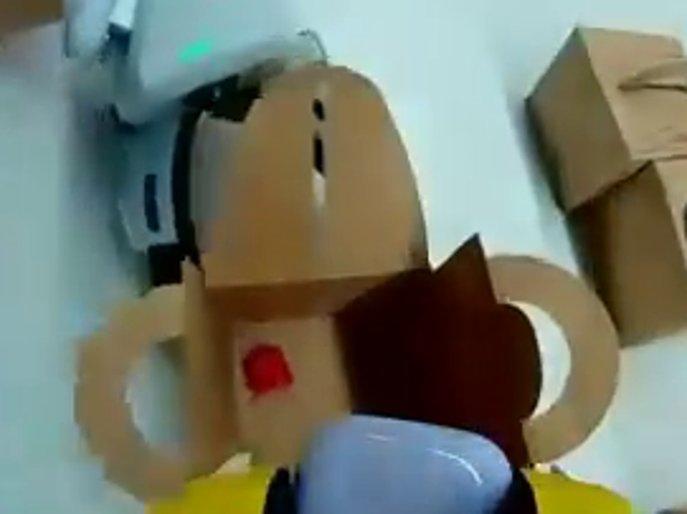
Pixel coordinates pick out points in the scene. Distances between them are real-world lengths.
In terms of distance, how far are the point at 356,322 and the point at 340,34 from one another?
209 mm

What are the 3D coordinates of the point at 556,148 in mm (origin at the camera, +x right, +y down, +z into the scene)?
(142, -73, 333)

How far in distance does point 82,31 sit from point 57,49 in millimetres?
237

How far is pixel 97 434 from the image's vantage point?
140 mm

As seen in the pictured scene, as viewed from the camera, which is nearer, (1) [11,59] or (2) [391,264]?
(2) [391,264]

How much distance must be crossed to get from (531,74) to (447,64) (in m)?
0.067

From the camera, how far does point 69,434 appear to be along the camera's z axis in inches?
10.33

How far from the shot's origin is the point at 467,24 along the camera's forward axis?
38.1 centimetres

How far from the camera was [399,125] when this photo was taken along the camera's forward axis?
344 millimetres

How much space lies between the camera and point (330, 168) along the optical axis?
199 mm

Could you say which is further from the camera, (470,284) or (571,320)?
(470,284)

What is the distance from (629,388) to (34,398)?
14.28 inches

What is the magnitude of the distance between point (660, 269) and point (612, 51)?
0.137 metres

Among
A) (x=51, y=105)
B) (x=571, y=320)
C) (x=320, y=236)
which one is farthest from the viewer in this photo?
(x=51, y=105)

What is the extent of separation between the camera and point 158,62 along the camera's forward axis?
0.537ft

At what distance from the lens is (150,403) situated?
27.4cm

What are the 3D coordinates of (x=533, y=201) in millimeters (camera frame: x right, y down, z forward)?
(125, -36, 336)

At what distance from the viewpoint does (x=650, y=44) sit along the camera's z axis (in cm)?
29.0

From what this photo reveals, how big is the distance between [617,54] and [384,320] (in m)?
0.216

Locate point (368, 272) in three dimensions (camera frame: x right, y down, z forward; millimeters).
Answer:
(11, 6, 225)

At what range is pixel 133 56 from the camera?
165 millimetres

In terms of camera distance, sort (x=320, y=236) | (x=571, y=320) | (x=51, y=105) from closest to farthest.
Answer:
1. (x=571, y=320)
2. (x=320, y=236)
3. (x=51, y=105)

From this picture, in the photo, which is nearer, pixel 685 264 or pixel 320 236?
pixel 320 236
